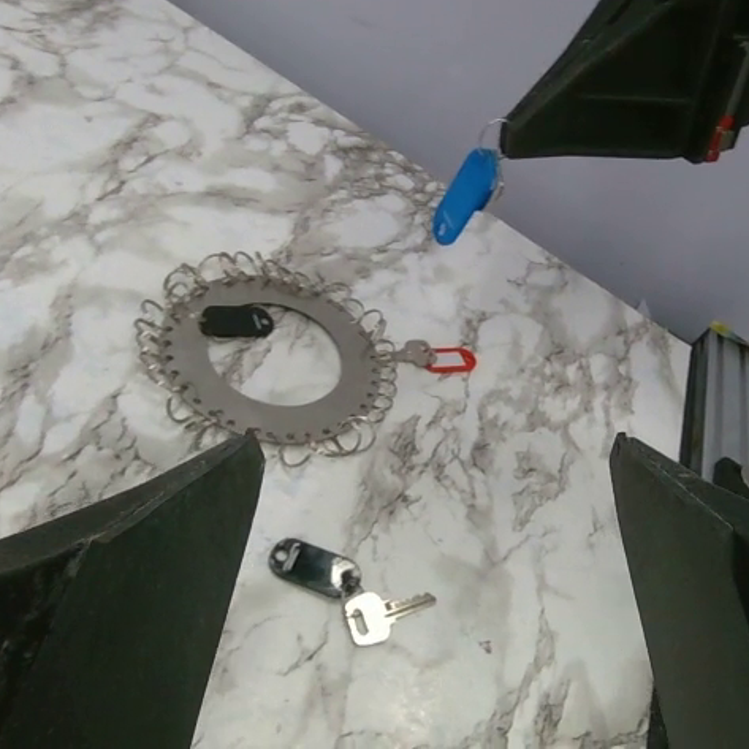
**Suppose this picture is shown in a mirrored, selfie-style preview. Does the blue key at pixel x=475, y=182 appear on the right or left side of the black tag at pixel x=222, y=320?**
left

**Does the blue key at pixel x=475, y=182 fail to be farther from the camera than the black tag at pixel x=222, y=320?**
yes

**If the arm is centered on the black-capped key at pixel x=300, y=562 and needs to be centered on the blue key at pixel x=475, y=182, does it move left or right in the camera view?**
right

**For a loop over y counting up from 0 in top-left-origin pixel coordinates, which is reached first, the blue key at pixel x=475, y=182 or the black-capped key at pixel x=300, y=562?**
the blue key

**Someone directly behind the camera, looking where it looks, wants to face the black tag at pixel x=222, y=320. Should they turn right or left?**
left

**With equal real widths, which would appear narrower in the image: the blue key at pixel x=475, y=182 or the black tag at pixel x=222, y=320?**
the black tag

